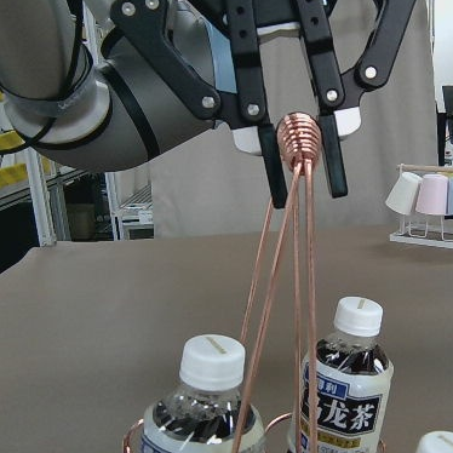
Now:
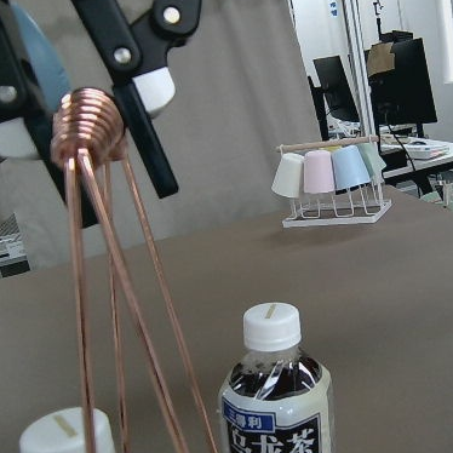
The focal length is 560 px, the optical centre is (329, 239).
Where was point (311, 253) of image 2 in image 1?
[413, 269]
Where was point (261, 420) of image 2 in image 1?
moved
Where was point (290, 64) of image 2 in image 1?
[420, 88]
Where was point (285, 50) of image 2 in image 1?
[419, 74]
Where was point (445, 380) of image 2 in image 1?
out of view
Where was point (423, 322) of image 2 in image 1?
out of view
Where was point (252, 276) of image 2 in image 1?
[355, 279]
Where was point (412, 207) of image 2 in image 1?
out of view
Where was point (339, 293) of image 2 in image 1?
[435, 310]
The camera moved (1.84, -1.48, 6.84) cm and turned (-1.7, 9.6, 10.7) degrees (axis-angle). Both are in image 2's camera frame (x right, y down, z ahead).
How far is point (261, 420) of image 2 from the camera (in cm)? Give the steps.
In image 1: it moved, so can't triangulate
Estimated depth: about 28.7 cm
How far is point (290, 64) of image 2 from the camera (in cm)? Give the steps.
In image 1: (420, 88)
Lens distortion: small
Without the rotation = (420, 88) rotated by (1.7, -9.6, -10.7) degrees = (295, 66)
Shift in x = 295 - 290 = 5 px, too small to triangulate
Estimated depth: about 192.8 cm
